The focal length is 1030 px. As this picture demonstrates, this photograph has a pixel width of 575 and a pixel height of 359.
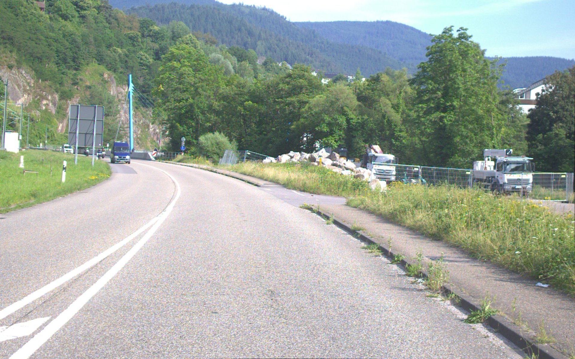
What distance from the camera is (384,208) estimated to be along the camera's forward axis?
2788 centimetres

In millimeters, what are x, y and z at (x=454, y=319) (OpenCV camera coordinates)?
(1683, 1429, 10233)

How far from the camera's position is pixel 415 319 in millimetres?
10139

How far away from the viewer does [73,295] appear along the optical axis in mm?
11696

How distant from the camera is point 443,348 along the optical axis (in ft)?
28.3

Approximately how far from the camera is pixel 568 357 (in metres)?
7.82

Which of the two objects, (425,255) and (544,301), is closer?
(544,301)

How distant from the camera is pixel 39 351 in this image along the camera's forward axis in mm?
8186

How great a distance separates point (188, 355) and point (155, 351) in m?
0.28

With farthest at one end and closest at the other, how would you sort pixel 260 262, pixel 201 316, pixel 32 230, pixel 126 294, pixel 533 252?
1. pixel 32 230
2. pixel 260 262
3. pixel 533 252
4. pixel 126 294
5. pixel 201 316

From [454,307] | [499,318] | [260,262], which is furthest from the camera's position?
[260,262]

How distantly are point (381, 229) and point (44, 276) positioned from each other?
997 cm

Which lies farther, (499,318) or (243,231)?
(243,231)

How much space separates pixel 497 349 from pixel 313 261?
738 centimetres

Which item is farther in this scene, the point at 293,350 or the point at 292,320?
the point at 292,320

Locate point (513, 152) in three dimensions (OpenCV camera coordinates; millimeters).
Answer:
(16763, -1692, 75580)

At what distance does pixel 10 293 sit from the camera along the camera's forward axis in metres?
11.8

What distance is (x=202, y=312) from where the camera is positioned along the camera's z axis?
10489 mm

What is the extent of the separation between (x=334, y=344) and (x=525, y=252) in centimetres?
602

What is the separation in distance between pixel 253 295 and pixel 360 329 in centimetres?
247

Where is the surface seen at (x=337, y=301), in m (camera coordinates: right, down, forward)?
(0.57, 1.39, 11.43)

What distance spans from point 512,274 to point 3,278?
22.0ft

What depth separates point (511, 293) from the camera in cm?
1173
